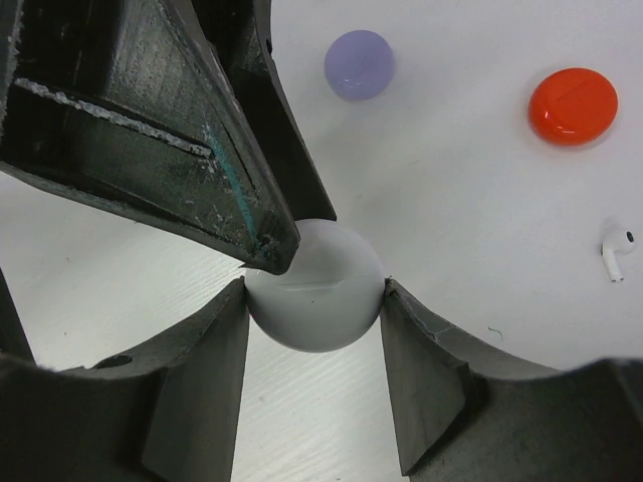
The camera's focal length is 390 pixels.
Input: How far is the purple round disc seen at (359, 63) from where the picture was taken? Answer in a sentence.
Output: The range from the camera to the purple round disc seen at (359, 63) is 0.274m.
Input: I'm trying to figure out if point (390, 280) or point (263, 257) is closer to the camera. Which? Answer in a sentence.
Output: In the depth comparison of point (390, 280) and point (263, 257), the closer one is point (263, 257).
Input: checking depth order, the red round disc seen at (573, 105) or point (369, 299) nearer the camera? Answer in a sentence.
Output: Comparing the red round disc seen at (573, 105) with point (369, 299), the nearer to the camera is point (369, 299).
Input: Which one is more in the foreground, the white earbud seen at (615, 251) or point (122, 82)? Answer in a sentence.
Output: Between point (122, 82) and the white earbud seen at (615, 251), the nearer to the camera turns out to be point (122, 82).
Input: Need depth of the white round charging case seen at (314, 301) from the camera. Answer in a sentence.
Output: Seen from the camera, the white round charging case seen at (314, 301) lies at a depth of 0.127m.
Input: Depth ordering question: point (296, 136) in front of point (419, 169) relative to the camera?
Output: yep
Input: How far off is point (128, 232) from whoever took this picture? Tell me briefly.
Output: The depth of point (128, 232) is 0.305m.
